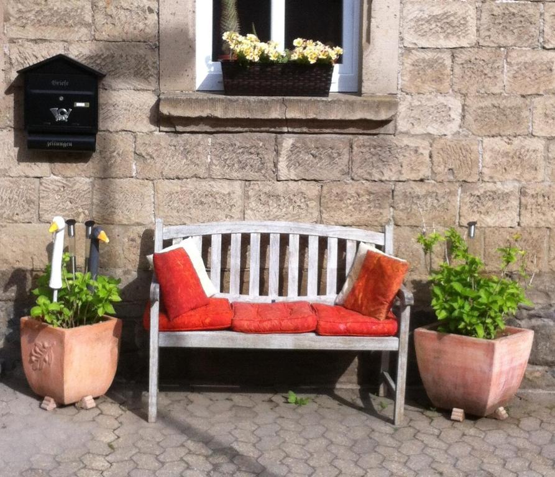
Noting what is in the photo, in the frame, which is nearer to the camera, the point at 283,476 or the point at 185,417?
the point at 283,476

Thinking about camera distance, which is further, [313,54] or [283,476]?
[313,54]

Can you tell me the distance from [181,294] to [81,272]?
0.97m

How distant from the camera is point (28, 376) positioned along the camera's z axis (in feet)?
16.7

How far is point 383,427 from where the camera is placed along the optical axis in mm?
4914

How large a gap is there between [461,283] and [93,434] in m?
2.31

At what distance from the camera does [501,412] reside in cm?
509

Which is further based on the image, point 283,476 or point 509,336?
point 509,336

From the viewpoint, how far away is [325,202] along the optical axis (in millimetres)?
5570

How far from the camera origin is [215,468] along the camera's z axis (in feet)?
14.1

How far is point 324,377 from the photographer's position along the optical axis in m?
5.64

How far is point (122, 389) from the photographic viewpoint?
5.44 meters

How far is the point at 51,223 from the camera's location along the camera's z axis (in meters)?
5.48

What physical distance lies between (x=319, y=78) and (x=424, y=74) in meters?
0.69

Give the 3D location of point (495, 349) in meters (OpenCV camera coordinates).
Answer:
(1.24, 0.64, 4.82)

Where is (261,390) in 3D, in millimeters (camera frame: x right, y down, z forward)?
(-106, 999, 5527)

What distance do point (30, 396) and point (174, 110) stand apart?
2.00 m

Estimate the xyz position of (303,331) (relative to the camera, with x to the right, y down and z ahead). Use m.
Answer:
(0.15, 0.54, 4.87)

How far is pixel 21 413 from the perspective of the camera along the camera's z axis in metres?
4.96

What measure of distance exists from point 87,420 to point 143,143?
5.91 feet

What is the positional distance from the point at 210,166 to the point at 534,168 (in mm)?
2137
